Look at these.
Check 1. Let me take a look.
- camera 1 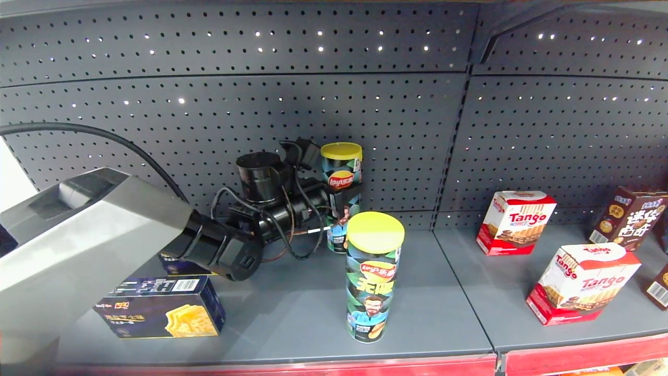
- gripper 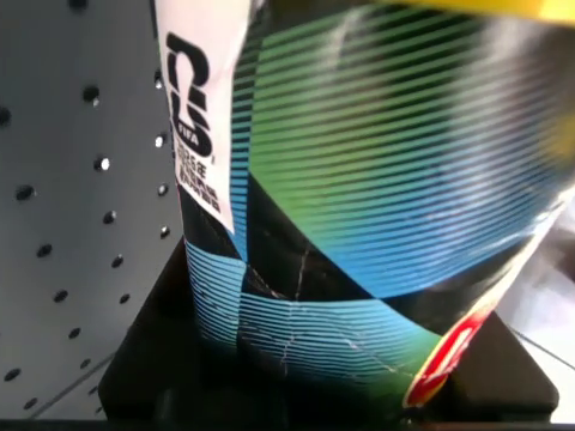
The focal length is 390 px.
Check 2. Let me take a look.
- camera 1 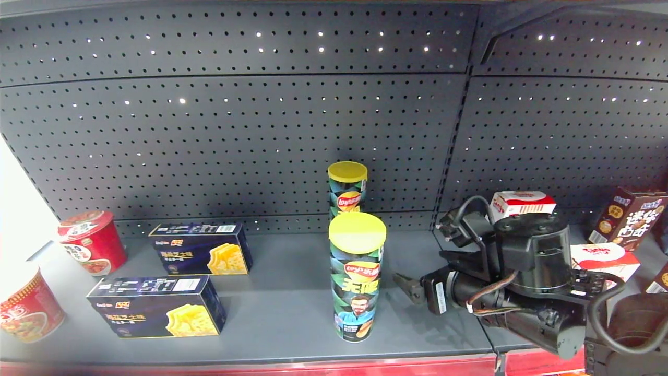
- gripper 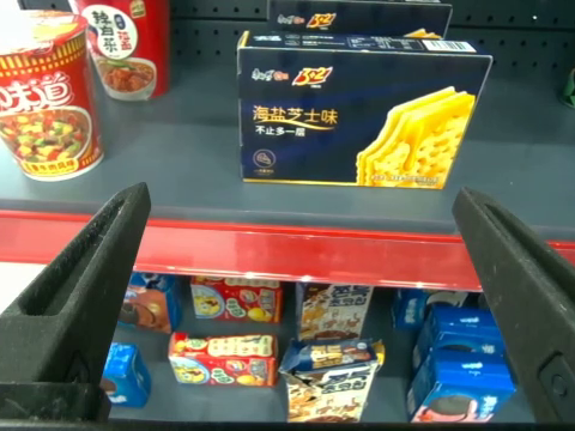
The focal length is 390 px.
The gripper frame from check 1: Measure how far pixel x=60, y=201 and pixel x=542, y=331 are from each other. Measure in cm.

35.7

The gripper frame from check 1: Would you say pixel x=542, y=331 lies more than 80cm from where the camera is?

no

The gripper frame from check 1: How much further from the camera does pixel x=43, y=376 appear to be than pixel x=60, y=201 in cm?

3.3

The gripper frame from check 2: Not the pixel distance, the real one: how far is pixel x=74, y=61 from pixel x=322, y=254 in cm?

21.2

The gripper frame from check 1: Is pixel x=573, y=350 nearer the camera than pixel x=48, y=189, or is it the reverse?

pixel x=48, y=189

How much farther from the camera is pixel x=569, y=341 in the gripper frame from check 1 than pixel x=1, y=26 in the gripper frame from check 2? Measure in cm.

5.8

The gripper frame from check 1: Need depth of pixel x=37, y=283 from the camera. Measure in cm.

13.8

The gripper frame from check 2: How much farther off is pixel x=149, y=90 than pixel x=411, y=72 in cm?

15.2

